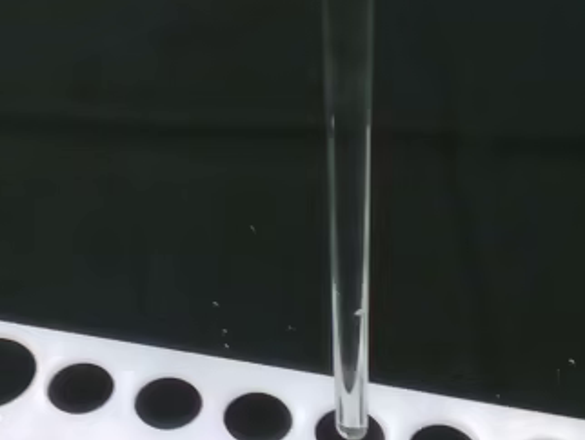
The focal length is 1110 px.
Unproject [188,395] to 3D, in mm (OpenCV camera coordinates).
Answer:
(-34, 57, 359)

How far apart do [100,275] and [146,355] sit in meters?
0.149

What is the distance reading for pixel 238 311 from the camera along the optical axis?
49.2 centimetres

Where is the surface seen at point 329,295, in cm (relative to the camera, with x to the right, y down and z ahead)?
(1.7, 3.4, 50.4)

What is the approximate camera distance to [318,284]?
50.9 centimetres

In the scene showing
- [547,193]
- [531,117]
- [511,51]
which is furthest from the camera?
[511,51]

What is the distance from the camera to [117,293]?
49.5 centimetres

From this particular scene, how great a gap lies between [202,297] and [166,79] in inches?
6.42

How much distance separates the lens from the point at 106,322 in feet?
1.583

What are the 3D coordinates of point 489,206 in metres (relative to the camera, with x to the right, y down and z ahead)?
(0.096, -0.007, 0.554)

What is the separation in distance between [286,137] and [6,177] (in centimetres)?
14.6

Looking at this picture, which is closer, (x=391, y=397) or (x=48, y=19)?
(x=391, y=397)

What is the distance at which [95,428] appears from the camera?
33.8cm

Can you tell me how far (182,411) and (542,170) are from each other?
283mm

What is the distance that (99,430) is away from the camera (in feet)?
1.106

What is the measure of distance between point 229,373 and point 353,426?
0.042 metres

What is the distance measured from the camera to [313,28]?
655 mm

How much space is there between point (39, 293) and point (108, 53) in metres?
0.186

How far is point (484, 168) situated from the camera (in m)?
0.574

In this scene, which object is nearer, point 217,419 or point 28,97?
point 217,419

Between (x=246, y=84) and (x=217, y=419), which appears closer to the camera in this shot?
(x=217, y=419)

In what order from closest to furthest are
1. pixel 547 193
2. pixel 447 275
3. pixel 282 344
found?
1. pixel 282 344
2. pixel 447 275
3. pixel 547 193

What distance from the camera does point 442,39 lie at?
0.654m
